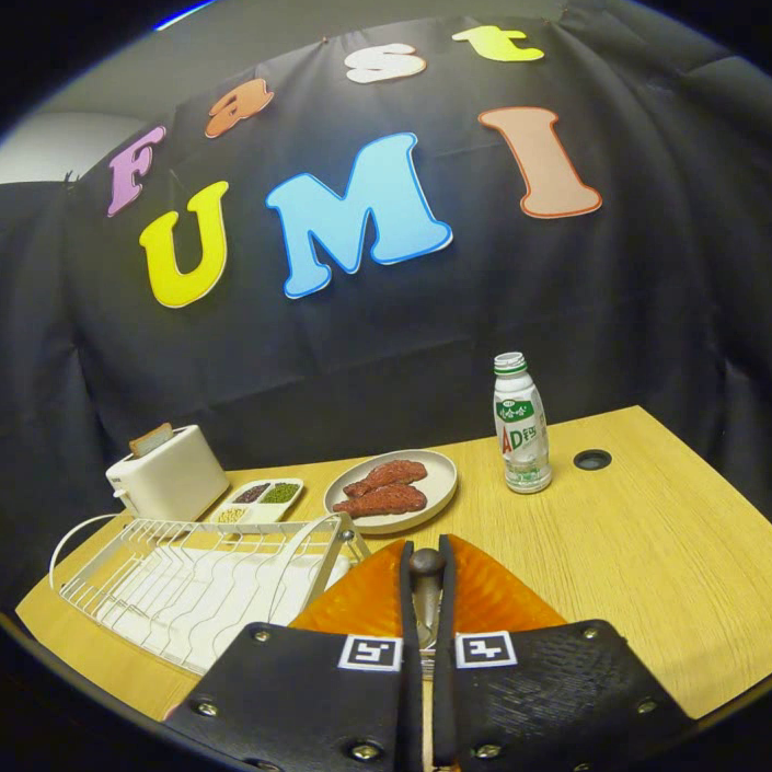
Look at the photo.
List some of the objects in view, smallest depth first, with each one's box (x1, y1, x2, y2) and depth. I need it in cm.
1. white plastic bottle: [494, 352, 552, 494], 39.2 cm
2. reddish-brown meat piece: [333, 484, 427, 517], 46.0 cm
3. round white plate: [323, 450, 457, 535], 48.8 cm
4. white toaster: [106, 425, 229, 521], 49.7 cm
5. blue letter M: [265, 132, 452, 299], 52.4 cm
6. reddish-brown meat piece: [344, 459, 427, 498], 53.4 cm
7. yellow letter U: [139, 181, 229, 309], 63.1 cm

